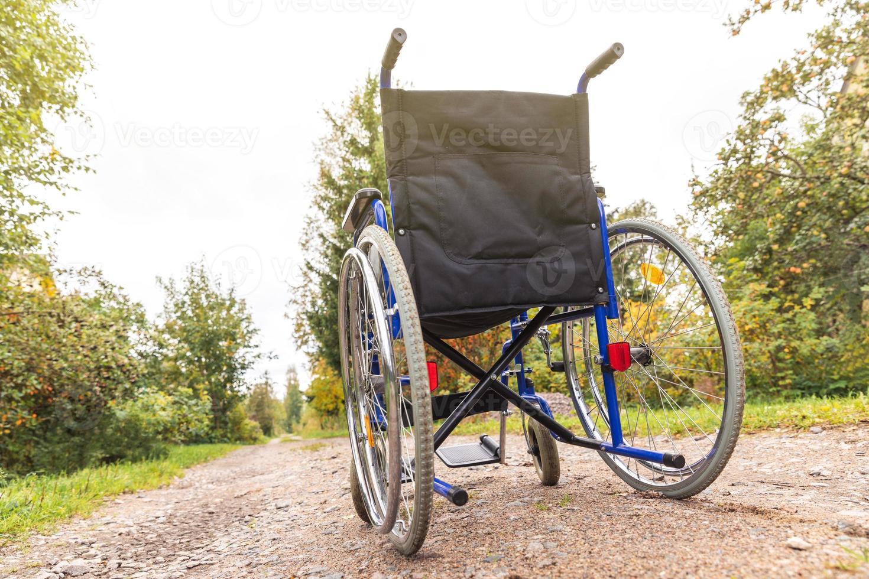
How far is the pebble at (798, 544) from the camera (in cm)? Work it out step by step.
Endpoints: (786, 540), (811, 547)
Physical size: about 6.0 cm
Size in pixels = sqrt((811 - 786)^2 + (547 - 540)^2) = 26 px
Focal length: about 520 px
Depth = focal length * physical size / size in pixels = 520 * 6.0 / 26 = 120.0 cm
